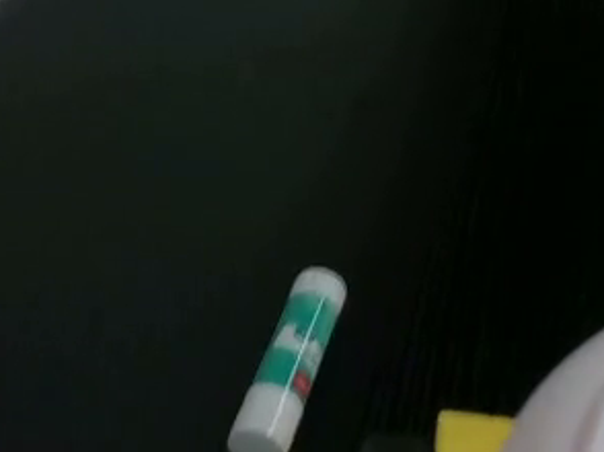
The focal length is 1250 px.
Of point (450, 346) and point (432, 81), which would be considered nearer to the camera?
point (450, 346)

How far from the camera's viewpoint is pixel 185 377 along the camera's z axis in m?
0.450

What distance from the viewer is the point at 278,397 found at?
16.24 inches

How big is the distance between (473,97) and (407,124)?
3.9cm

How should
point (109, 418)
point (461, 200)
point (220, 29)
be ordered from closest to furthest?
1. point (109, 418)
2. point (461, 200)
3. point (220, 29)

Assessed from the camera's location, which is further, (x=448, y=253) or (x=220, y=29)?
(x=220, y=29)

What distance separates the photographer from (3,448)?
1.395 ft

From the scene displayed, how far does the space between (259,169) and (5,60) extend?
16.2 centimetres

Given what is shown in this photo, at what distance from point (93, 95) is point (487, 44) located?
19.8cm

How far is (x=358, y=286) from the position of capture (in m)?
0.484

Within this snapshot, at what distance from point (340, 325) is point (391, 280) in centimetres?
3.3

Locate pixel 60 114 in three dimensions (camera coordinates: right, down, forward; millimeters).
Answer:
(-113, -53, 587)

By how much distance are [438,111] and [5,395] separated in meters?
0.244

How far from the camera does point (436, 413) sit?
43.1 cm

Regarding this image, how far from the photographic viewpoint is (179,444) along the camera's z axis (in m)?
0.425

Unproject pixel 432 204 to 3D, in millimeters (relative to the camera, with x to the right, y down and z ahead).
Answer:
(55, -9, 524)

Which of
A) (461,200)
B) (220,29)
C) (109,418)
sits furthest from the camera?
(220,29)

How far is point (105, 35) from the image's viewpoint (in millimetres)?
644

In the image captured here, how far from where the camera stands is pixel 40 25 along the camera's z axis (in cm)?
65.4

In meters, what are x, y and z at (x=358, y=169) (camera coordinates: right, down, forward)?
(0.025, -0.025, 0.545)

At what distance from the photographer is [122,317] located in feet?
1.561

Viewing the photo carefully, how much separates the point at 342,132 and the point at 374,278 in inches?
4.06
